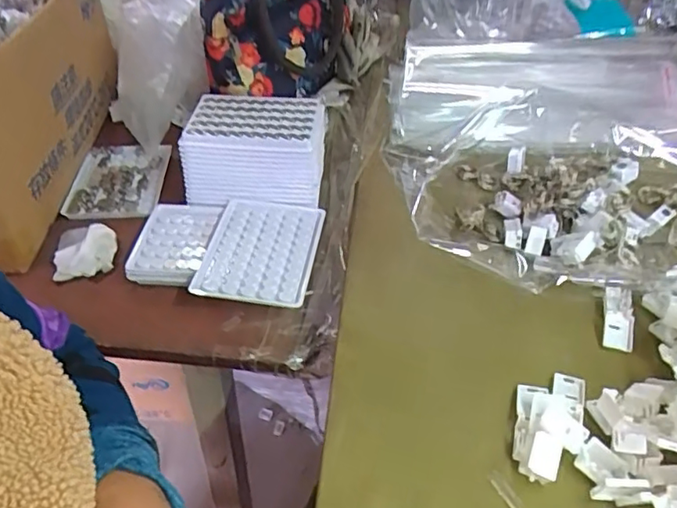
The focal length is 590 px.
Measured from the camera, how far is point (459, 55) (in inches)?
26.76

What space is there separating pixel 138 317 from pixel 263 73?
31.7 cm

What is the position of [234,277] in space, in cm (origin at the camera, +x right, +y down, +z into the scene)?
(-8.8, 1.9, 49.7)

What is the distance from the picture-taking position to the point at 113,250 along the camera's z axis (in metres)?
0.531

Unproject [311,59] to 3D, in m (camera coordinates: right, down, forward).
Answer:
(-0.032, -0.234, 0.708)

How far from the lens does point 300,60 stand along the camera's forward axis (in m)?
0.695

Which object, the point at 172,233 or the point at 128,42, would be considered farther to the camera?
the point at 128,42

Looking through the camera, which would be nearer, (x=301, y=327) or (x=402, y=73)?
(x=301, y=327)

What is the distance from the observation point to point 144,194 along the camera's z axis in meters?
0.606

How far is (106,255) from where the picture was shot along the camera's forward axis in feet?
1.723

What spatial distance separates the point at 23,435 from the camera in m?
0.254

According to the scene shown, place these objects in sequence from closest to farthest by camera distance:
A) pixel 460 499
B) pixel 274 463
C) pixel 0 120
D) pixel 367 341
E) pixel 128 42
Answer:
pixel 460 499 < pixel 367 341 < pixel 0 120 < pixel 128 42 < pixel 274 463

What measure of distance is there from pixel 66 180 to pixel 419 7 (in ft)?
1.853

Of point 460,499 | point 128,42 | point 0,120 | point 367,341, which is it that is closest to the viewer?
point 460,499

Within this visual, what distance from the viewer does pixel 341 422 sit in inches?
14.78

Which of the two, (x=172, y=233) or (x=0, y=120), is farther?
(x=172, y=233)

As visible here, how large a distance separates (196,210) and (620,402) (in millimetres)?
395

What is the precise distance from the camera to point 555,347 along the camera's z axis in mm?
434

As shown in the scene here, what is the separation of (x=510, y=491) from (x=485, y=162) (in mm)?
340

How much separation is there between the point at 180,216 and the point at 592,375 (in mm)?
382

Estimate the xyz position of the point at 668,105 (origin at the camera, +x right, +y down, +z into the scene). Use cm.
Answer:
(38.2, -17.3, 68.3)

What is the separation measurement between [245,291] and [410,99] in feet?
1.104

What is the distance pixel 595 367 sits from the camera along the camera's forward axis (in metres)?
0.426
